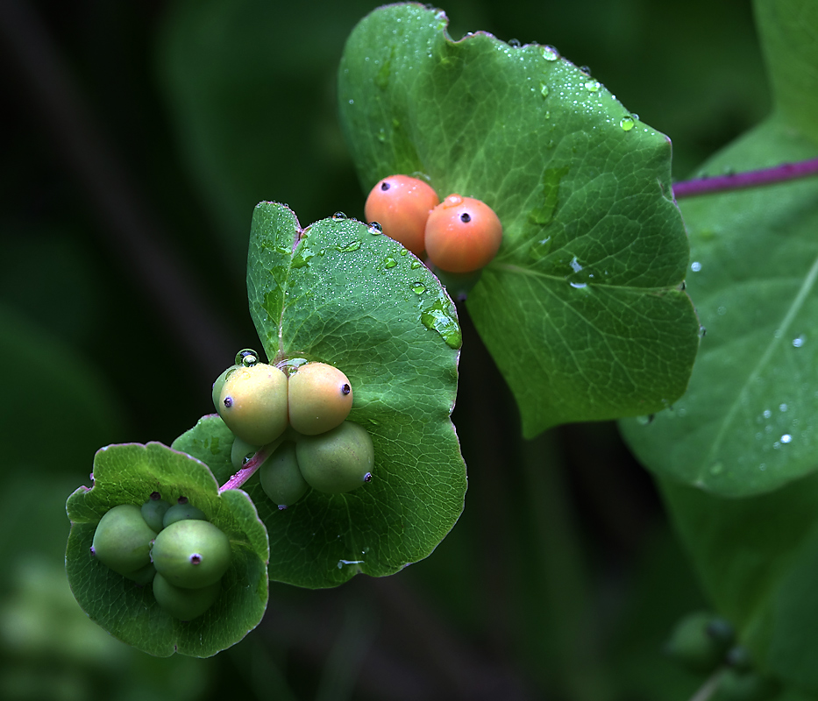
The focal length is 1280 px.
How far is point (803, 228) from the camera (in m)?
0.19
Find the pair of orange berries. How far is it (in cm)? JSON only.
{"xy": [436, 223], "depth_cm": 14.5}
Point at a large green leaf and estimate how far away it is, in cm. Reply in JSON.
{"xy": [385, 376], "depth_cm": 13.4}
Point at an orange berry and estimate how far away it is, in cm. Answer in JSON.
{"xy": [401, 208], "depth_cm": 14.8}
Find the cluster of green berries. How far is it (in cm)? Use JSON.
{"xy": [299, 423], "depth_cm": 12.8}
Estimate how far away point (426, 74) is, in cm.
15.5
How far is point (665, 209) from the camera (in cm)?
14.1
